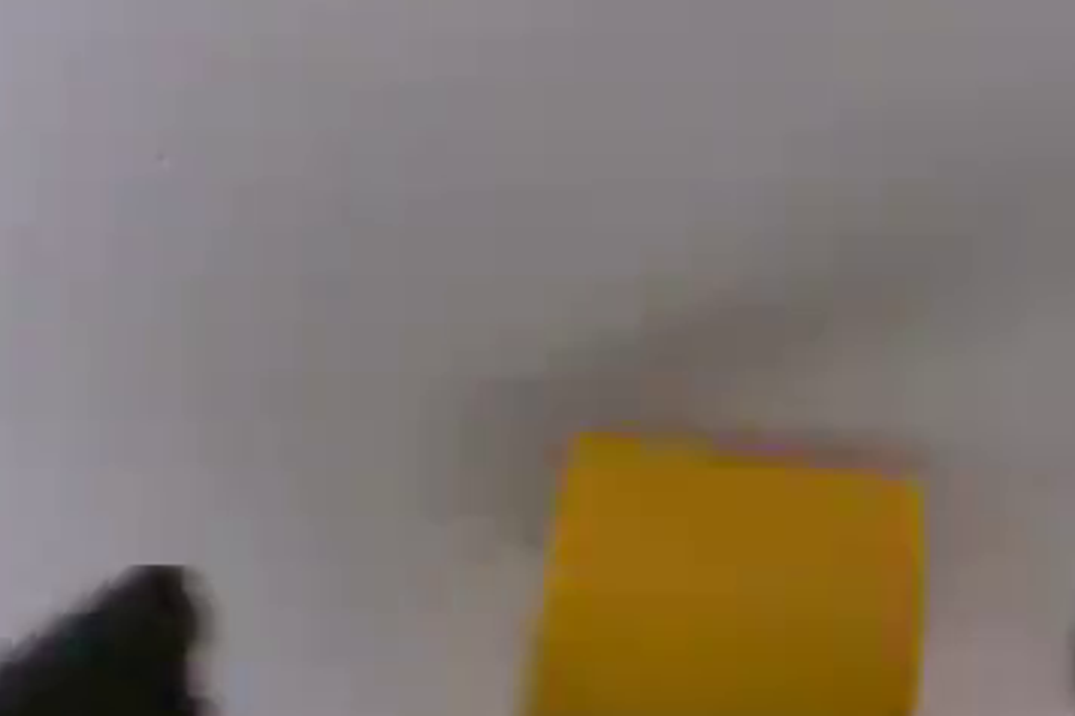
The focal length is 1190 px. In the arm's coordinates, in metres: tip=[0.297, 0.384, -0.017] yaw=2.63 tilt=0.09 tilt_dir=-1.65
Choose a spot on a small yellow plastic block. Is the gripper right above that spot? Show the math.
Small yellow plastic block: pixel (720, 617)
Spot straight below the gripper: (652, 626)
Gap right in the image ≈ 0.005 m
Gap up in the image ≈ 0.003 m
Image right, in the arm's axes = (cos(yaw), sin(yaw)) = (cos(2.63), sin(2.63)) = (-0.872, 0.490)
Image up, in the arm's axes = (-sin(yaw), cos(yaw)) = (-0.490, -0.872)
Move = gap right * image right + gap up * image up = 0.005 * (-0.872, 0.490) + 0.003 * (-0.490, -0.872) = (-0.006, 0.000) m
Goal = tip + move = (0.297, 0.384) + (-0.006, 0.000) = (0.291, 0.384) m
Distance to move = sqrt((-0.006)^2 + 0.000^2) = 0.006 m
Lined up (within 0.02 m)? 0.006 < 0.02, so yes
